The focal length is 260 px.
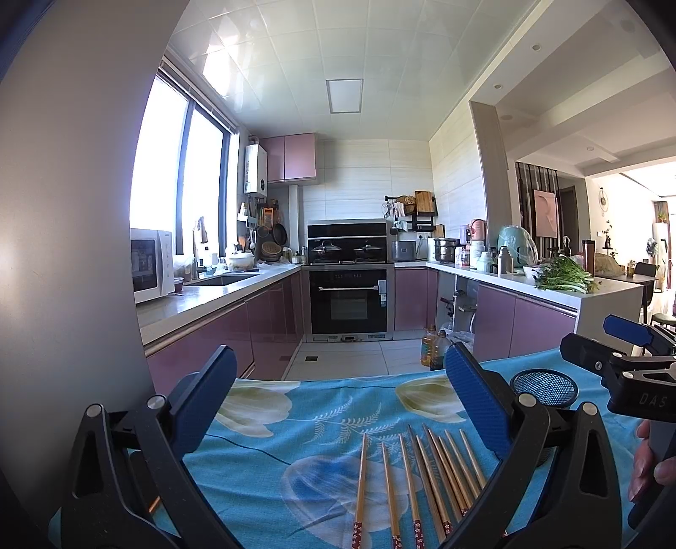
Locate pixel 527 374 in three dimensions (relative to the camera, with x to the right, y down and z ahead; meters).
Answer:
(0.221, 0.121, 0.232)

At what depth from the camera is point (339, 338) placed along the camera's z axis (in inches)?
100.78

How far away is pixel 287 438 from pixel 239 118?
8.819ft

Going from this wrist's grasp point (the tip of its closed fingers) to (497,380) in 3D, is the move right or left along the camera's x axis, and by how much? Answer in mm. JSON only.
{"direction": "right", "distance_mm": 55}

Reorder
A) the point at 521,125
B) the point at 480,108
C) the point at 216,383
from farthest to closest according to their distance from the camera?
1. the point at 521,125
2. the point at 480,108
3. the point at 216,383

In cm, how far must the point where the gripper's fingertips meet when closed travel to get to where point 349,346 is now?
241.2

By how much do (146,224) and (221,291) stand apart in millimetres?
790

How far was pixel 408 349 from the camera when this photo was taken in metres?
2.284

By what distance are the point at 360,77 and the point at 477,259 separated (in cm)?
166.4

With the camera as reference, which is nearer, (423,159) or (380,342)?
(380,342)

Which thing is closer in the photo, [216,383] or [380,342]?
[216,383]

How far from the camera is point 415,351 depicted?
2.236m

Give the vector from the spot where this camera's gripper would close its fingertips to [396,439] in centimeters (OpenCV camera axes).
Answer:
(7.0, 17.6, 14.3)

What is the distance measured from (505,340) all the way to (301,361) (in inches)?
63.26

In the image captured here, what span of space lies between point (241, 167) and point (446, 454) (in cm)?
267.0

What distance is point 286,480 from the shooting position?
0.207 m

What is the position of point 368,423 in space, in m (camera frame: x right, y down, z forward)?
(0.037, 0.205, 0.310)

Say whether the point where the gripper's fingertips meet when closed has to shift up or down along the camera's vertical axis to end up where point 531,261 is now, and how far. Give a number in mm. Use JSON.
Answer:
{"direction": "up", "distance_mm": 114}

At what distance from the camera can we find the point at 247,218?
2339 millimetres

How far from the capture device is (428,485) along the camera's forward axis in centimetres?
18.8

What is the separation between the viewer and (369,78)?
1.610 meters

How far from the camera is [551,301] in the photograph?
2.397 ft

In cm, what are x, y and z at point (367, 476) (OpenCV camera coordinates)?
(2.9, 21.8, 21.4)

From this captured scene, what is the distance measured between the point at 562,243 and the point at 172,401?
4.567 meters

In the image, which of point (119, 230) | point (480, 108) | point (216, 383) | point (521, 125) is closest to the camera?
point (216, 383)

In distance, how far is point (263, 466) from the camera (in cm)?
22.4

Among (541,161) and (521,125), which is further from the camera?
(541,161)
